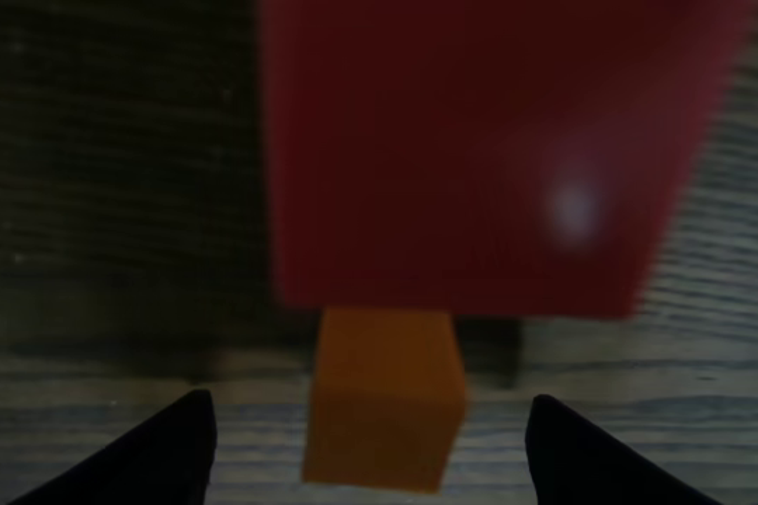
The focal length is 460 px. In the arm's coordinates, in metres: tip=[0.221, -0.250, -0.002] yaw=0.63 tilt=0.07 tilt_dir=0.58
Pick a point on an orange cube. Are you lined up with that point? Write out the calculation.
Orange cube: at (386, 396)
Spot straight below the gripper: (366, 421)
Gap right in the picture ≈ 0.003 m
Gap up in the picture ≈ 0.021 m
Picture right, in the arm's axes = (cos(yaw), sin(yaw)) = (cos(0.63), sin(0.63)) = (0.808, 0.589)
Picture up, in the arm's axes = (-sin(yaw), cos(yaw)) = (-0.589, 0.808)
Move = gap right × picture right + gap up × picture up = 0.003 × (0.808, 0.589) + 0.021 × (-0.589, 0.808) = (-0.010, 0.019) m
Target = tip + move = (0.221, -0.250) + (-0.010, 0.019) = (0.211, -0.231) m
Length of the move = √((-0.010)² + 0.019²) = 0.021 m
Lined up (within 0.02 m)? 0.021 ≥ 0.02, so no
